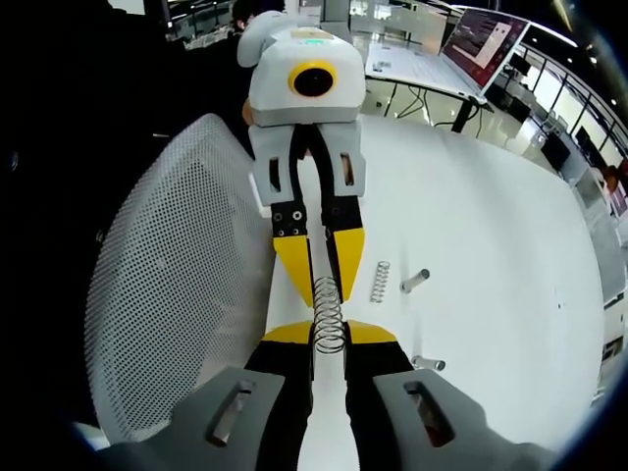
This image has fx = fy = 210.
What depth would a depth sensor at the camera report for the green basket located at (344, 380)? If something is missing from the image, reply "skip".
skip
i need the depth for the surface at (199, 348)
That's 168 mm.
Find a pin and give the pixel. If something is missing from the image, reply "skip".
(413, 281)
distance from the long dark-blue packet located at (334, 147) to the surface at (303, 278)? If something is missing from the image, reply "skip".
skip
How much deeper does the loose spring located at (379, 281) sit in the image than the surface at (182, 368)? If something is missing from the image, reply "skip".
Estimated 113 mm.
